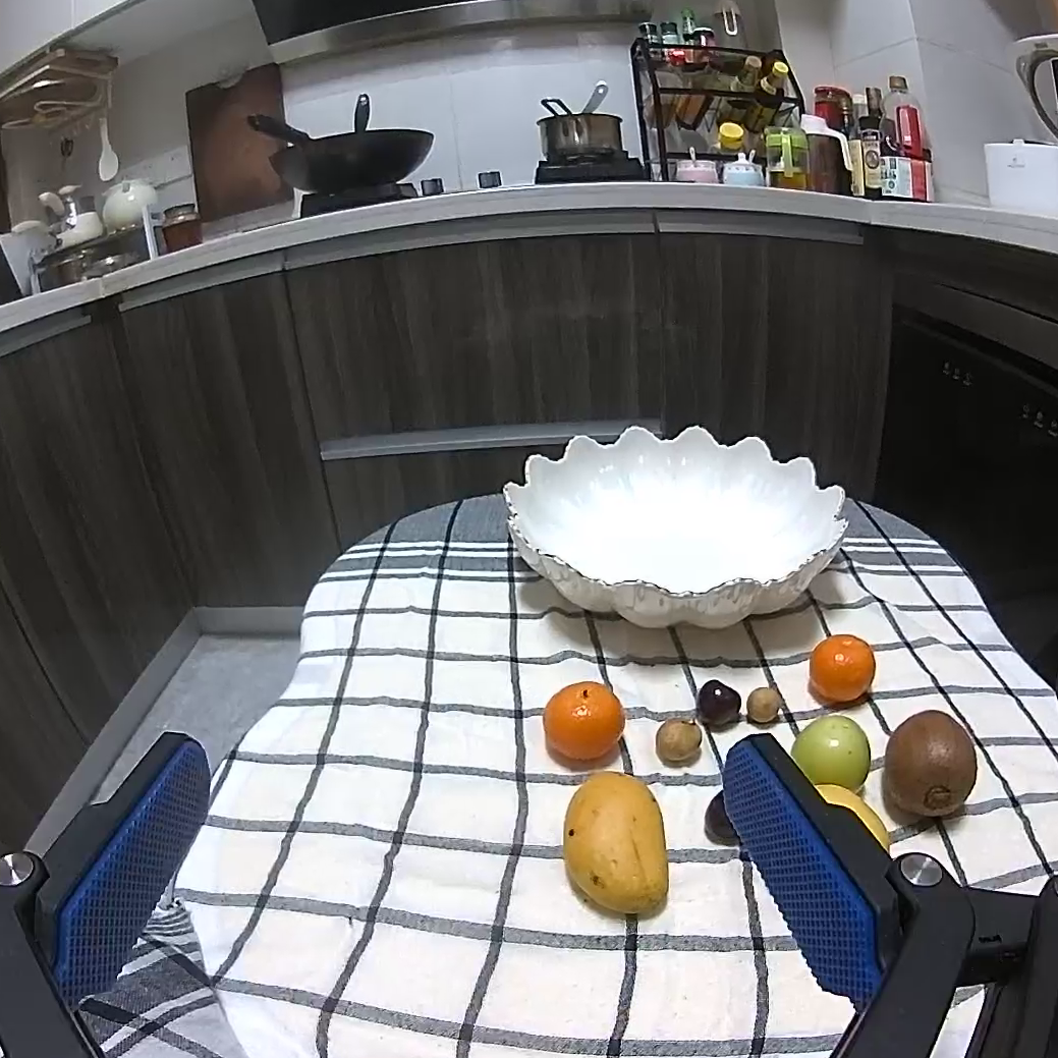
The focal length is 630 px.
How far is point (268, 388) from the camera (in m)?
1.030
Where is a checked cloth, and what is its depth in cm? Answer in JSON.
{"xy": [391, 972], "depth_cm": 24.1}
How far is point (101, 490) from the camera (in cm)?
100.0
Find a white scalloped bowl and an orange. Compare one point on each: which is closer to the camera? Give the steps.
White scalloped bowl: pixel (674, 532), depth ≈ 56.5 cm
Orange: pixel (583, 720), depth ≈ 33.7 cm
Comparison: 33.7 < 56.5
Closer to the camera: orange
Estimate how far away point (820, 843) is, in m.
0.073
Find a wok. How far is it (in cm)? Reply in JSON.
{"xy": [363, 159], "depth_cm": 98.3}
